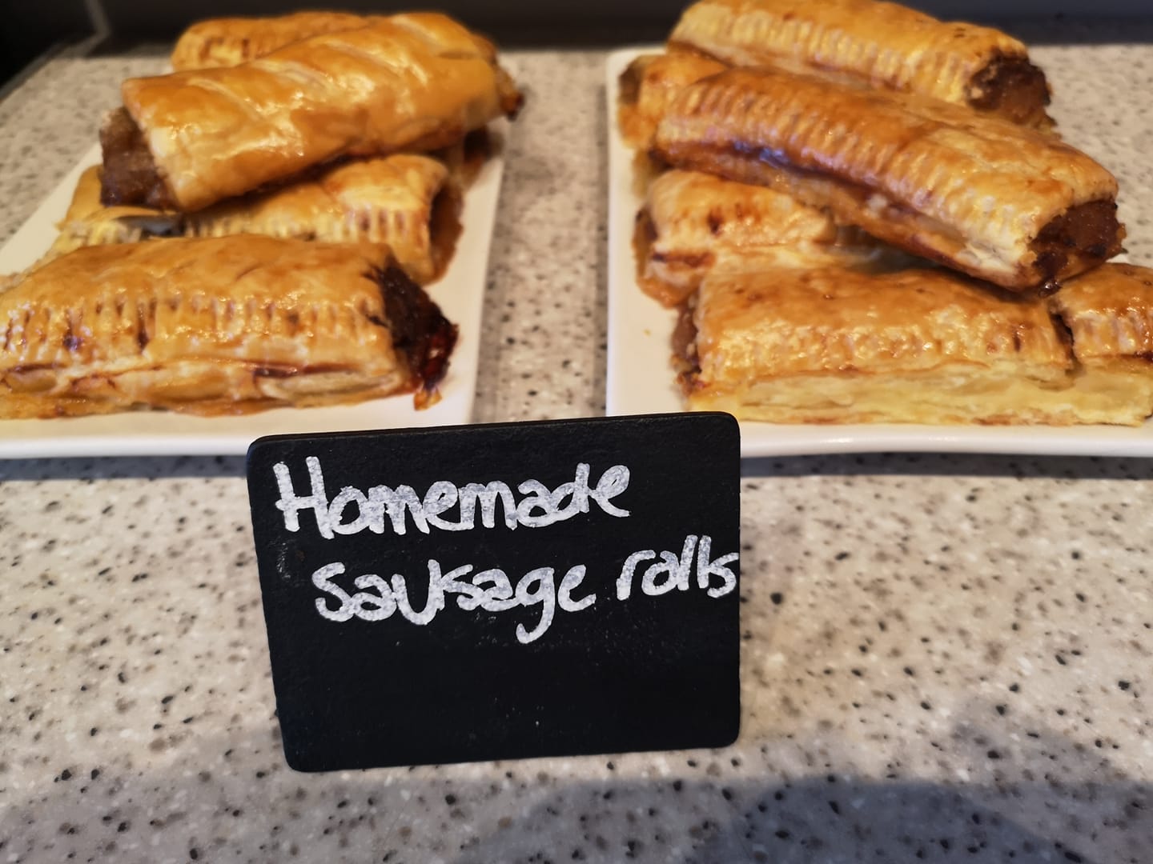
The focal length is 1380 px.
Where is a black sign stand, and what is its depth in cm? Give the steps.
Location: (487, 625)
Edge pixels: (265, 600), (736, 576)
Size in pixels = √((736 − 265)² + (600 − 576)²) = 472 px
Physical size ≈ 10.5 cm
Distance = focal length × physical size ÷ size in pixels = 1380 × 10.5 ÷ 472 = 30.7 cm
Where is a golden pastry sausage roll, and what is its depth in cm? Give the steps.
Location: (903, 172)
Edge pixels: (671, 106), (1121, 234)
Size in pixels = √((1121 − 671)² + (234 − 106)²) = 468 px
Physical size ≈ 13.7 cm
Distance = focal length × physical size ÷ size in pixels = 1380 × 13.7 ÷ 468 = 40.4 cm
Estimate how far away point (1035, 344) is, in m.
0.380
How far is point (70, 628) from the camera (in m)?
0.353
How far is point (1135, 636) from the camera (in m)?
0.344
